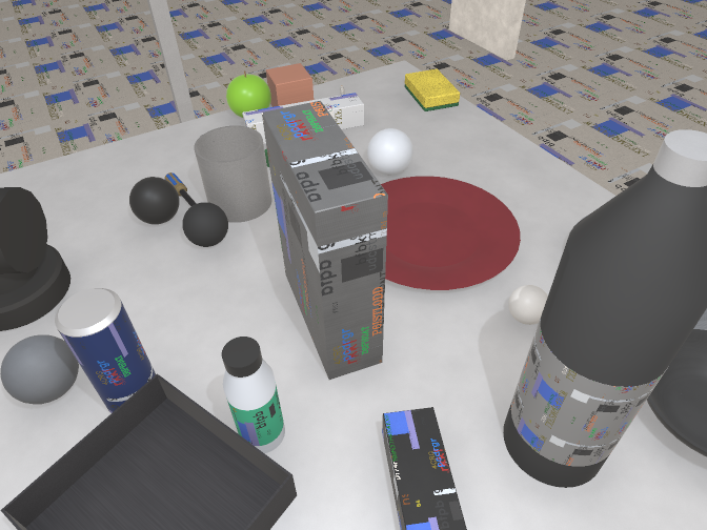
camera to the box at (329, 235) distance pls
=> Looks like 0.418 meters.
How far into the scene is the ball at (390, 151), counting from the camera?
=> Roughly 0.755 meters.
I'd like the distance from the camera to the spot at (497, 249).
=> 0.668 meters from the camera.
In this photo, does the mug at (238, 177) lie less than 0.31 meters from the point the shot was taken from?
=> No.
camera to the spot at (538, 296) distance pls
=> The camera is 0.571 meters from the spot at (538, 296).
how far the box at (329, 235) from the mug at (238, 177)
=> ~0.307 meters
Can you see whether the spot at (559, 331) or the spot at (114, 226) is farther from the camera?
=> The spot at (114, 226) is farther.
